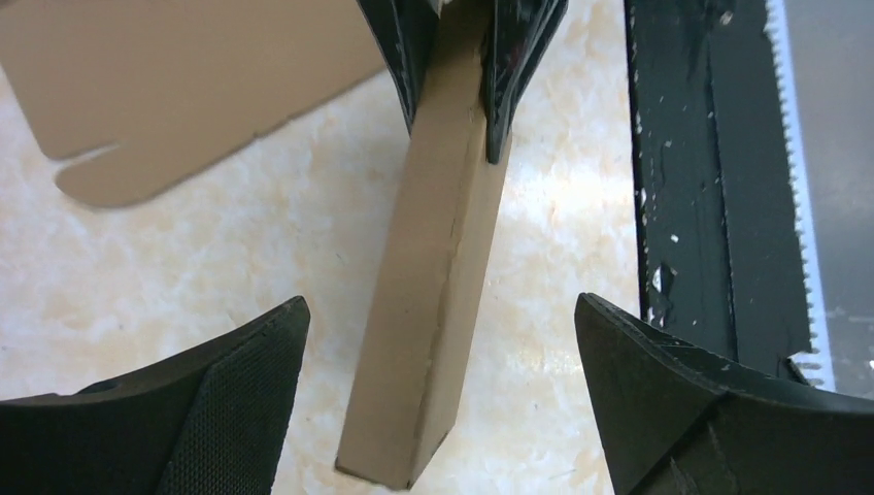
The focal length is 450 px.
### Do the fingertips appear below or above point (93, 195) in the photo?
below

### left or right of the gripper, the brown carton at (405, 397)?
left

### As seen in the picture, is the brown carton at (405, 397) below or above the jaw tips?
below

